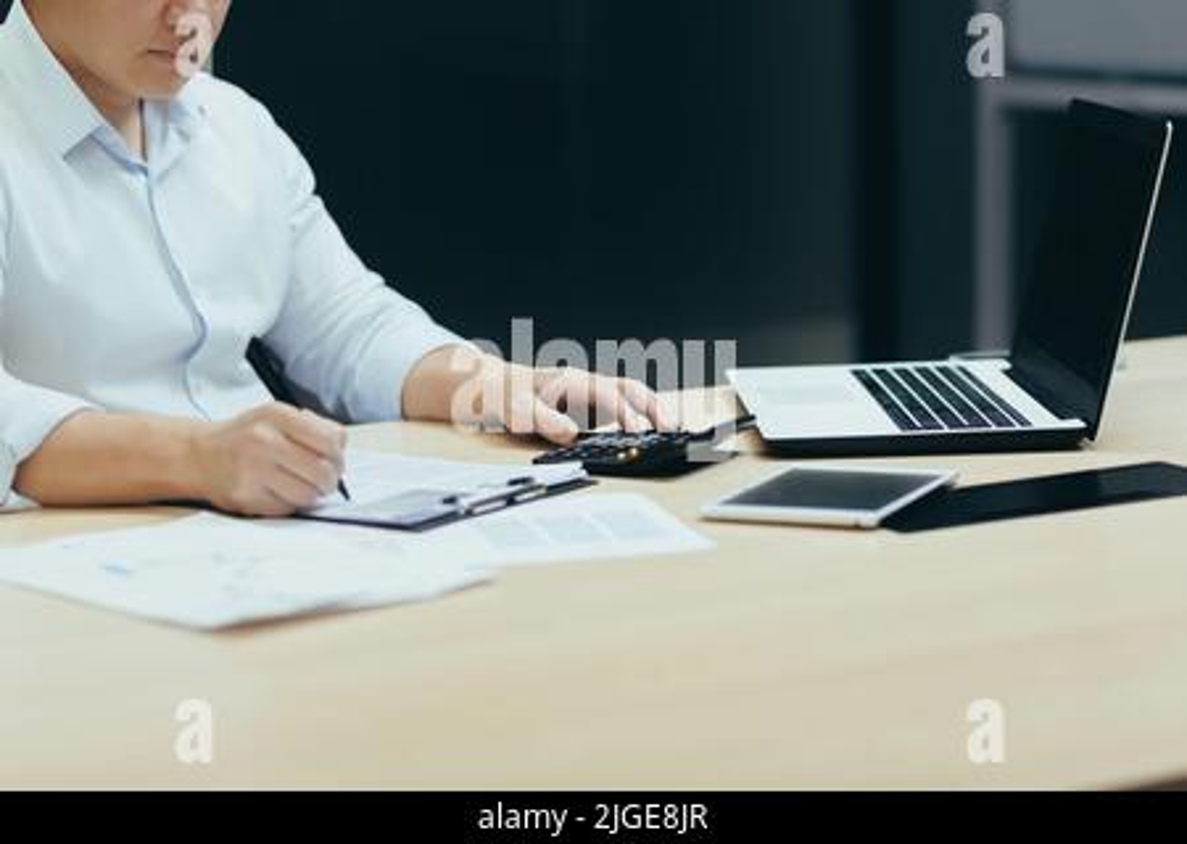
### Report the point-to-point distance between the clipboard located at column 444, row 505 and the laptop located at column 1040, row 344. (in metres) Round it.
approx. 0.6 m

### Let me know whether the clipboard located at column 444, row 505 is farther from the camera than 3 m. Return a boolean.
false

### Is the laptop located at column 1040, row 344 in front of the white paper document located at column 544, row 534, as seen from the camera? Return a boolean.
false

### What's the depth to the black calculator located at column 644, row 452? (in metres) Round it.
approx. 2.1 m

